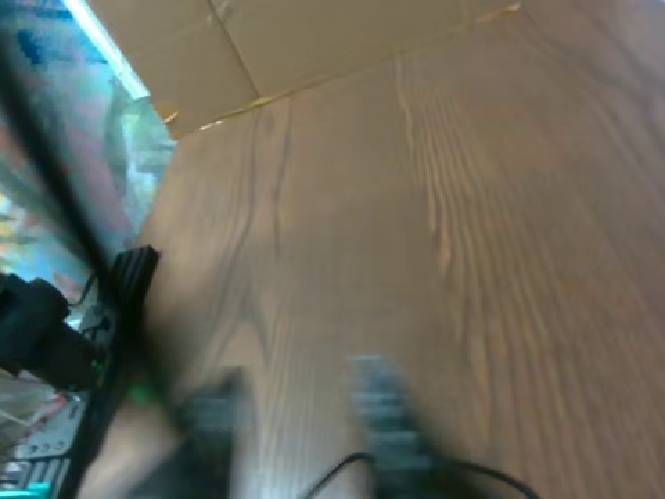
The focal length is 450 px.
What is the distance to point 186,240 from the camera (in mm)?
650

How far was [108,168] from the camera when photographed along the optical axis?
0.987m

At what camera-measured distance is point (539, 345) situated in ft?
1.216

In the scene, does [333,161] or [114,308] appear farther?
[333,161]

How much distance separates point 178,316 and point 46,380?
0.516 ft

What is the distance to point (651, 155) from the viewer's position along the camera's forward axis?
458 mm

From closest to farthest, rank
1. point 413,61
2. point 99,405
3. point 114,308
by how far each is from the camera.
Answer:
1. point 99,405
2. point 114,308
3. point 413,61

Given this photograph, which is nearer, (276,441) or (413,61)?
(276,441)

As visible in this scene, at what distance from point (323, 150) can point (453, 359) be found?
15.47 inches

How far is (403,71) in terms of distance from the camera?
74.6 cm

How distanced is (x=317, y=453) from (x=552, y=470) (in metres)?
0.170

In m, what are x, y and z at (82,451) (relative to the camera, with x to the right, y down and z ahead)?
(-0.259, 0.210, 0.442)

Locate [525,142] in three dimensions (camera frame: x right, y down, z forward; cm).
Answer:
(21.9, -12.2, 53.2)

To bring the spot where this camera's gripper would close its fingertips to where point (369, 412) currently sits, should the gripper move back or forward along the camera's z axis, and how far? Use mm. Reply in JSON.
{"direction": "back", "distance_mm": 19}

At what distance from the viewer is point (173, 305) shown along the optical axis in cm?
55.9

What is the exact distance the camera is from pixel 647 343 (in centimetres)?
34.6

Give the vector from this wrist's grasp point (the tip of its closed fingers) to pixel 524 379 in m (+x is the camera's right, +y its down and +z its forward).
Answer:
(0.155, 0.064, 0.263)

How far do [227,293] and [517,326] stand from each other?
0.319 metres

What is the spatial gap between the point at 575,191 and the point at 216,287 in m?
0.407

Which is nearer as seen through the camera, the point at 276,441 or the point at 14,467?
the point at 276,441

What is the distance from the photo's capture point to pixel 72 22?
0.764 meters

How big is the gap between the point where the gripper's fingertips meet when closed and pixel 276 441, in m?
0.328

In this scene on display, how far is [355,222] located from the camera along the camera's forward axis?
54.4 centimetres

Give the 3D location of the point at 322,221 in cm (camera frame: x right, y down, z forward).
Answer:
(-1.4, -3.6, 56.7)

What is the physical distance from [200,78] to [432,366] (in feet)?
2.309

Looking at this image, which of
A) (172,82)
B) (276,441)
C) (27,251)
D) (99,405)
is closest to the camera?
(276,441)

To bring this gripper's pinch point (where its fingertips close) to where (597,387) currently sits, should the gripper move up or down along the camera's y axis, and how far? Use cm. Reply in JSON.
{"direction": "down", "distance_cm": 6.4}
